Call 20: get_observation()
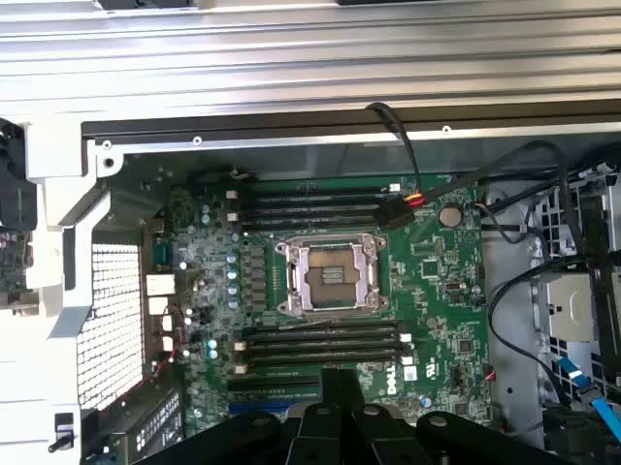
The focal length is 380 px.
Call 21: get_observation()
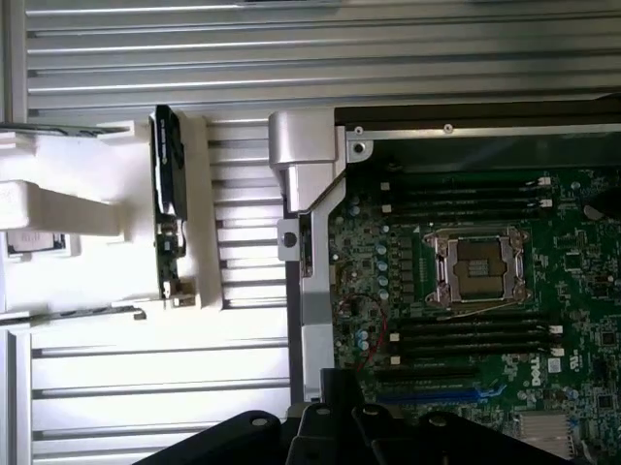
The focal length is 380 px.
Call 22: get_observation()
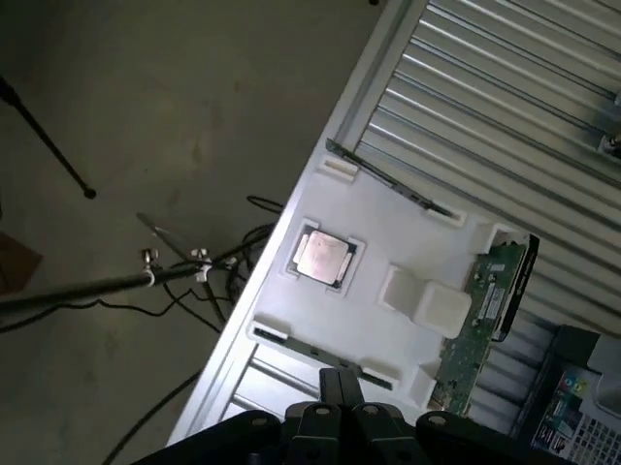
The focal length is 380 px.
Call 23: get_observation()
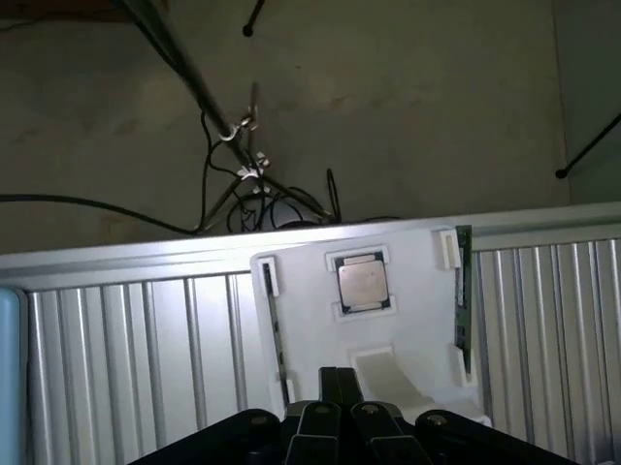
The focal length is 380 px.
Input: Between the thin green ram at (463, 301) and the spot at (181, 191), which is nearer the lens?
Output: The thin green ram at (463, 301)
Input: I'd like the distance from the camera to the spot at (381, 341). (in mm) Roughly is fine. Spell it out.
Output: Three hundred sixty-one millimetres
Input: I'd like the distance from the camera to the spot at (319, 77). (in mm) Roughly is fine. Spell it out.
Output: One thousand two hundred fifty-four millimetres
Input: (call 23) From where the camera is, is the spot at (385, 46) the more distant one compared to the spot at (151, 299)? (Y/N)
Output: Y
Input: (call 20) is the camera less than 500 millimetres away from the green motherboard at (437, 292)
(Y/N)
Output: Y
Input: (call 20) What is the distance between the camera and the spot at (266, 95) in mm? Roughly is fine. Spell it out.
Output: Three hundred eighty-two millimetres
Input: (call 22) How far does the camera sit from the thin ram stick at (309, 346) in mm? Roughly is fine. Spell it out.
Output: Three hundred sixty-two millimetres
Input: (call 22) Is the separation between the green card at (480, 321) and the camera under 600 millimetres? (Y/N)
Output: Y
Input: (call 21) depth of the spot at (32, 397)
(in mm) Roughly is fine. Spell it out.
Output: Three hundred seventy millimetres
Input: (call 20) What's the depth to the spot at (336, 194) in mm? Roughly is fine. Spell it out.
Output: Three hundred sixty-one millimetres
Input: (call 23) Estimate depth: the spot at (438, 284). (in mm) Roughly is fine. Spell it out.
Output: Three hundred sixty-five millimetres
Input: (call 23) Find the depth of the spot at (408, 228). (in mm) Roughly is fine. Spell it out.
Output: Three hundred seventy millimetres
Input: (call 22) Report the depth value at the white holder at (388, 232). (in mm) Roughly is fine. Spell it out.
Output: Three hundred seventy-one millimetres
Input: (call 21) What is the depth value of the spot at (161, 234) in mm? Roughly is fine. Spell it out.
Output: Two hundred ninety-six millimetres
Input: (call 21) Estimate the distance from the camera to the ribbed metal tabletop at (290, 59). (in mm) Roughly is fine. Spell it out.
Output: Three hundred eighty-four millimetres
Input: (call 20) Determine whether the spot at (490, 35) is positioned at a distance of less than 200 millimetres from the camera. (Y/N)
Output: N
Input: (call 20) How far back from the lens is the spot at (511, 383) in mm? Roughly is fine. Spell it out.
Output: Three hundred sixty-seven millimetres
